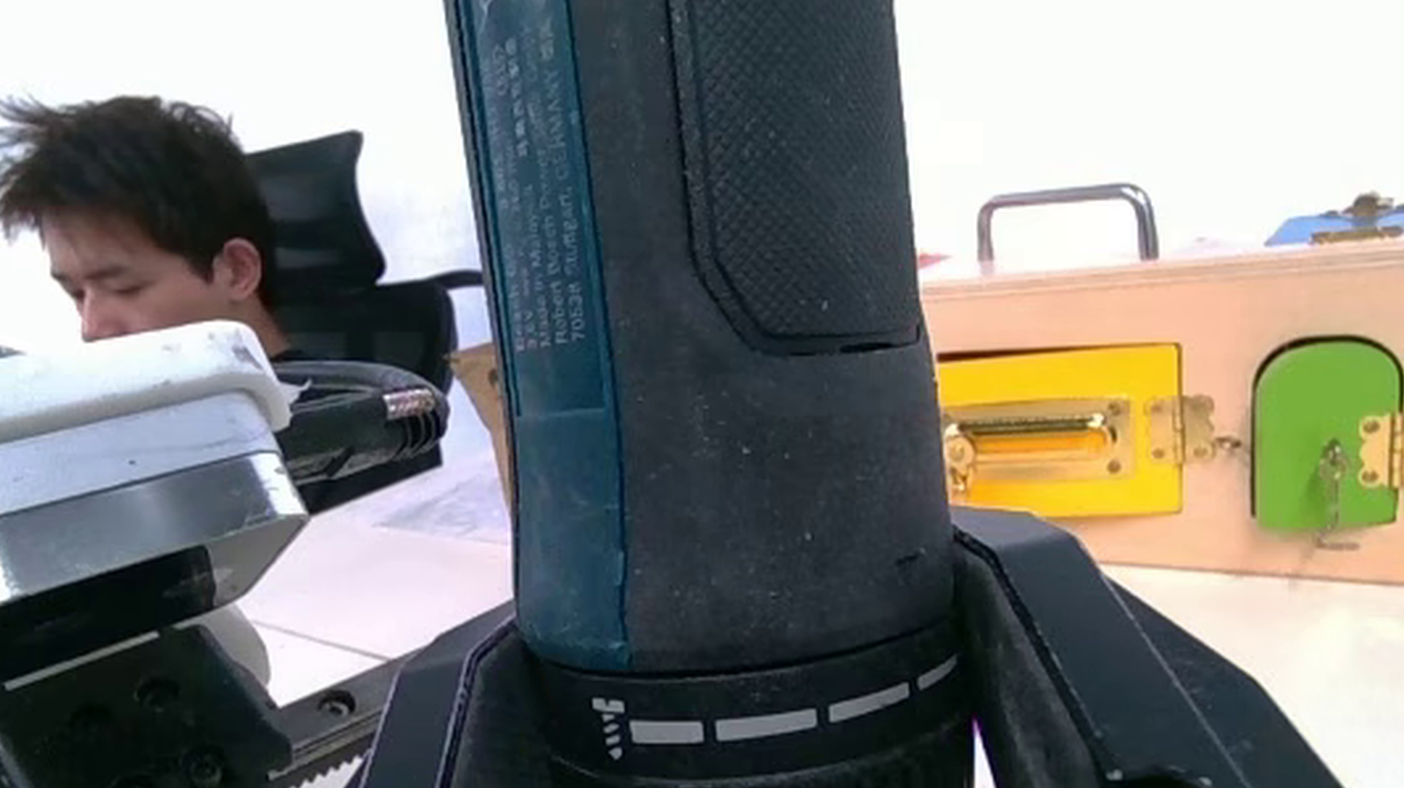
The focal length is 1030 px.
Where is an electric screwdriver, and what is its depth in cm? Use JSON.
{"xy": [678, 75], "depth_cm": 7.0}
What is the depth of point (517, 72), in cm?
7.3
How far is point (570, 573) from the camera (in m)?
0.080
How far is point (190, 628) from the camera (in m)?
0.149
